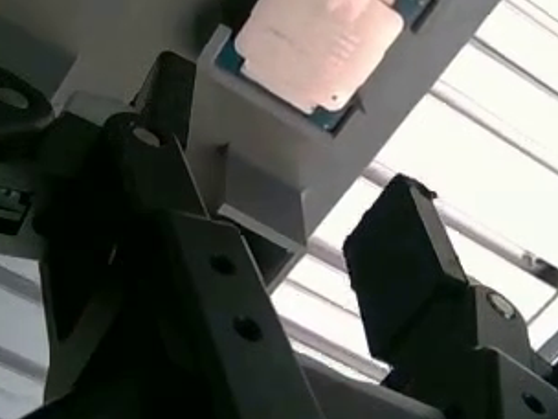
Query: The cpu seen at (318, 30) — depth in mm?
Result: Roughly 226mm.
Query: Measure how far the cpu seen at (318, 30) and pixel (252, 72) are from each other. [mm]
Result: They're about 25mm apart.
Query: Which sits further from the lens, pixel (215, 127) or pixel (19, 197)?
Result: Probably pixel (215, 127).
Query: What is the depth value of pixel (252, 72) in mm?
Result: The camera is 234mm from pixel (252, 72).
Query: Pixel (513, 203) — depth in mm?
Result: The camera is 287mm from pixel (513, 203).
